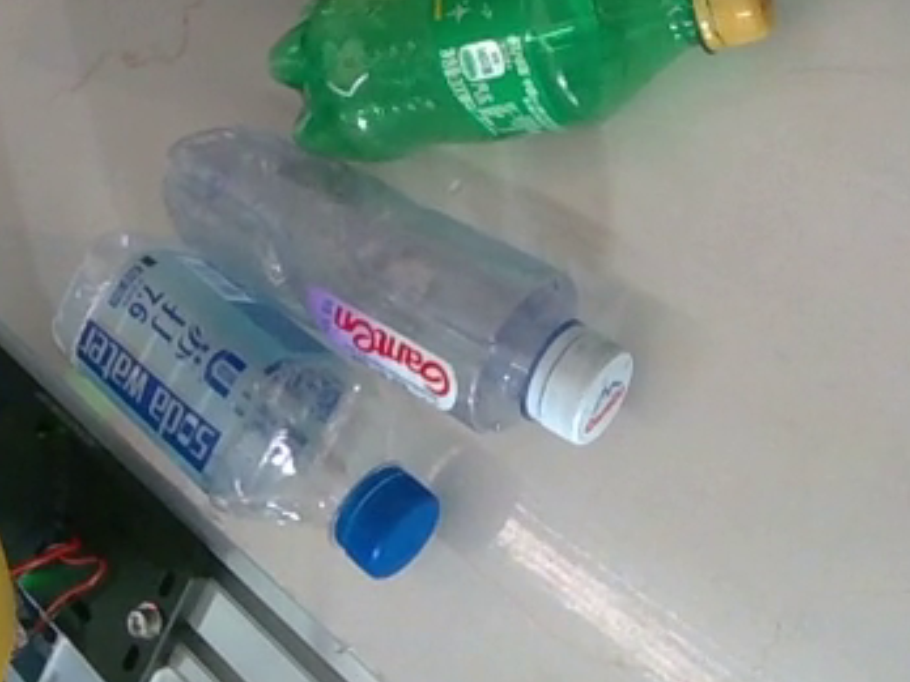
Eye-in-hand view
Input: Do you know how wide the bottle located at x=466, y=320 is?
(A) 8 in
(B) 4 in
(C) 2 in
(D) 1 in
Output: C
Input: Compared to 2 in, is the blue cap located at x=390, y=513 wider?
(A) Yes
(B) No
Output: B
Input: How far does the blue cap located at x=390, y=513 lie from the point of view of this shot?
(A) 27 in
(B) 13 in
Output: B
Input: How far away does the white cap located at x=581, y=377 sit from the point where this was shot?
(A) 32 in
(B) 19 in
(C) 11 in
(D) 55 in
Output: C
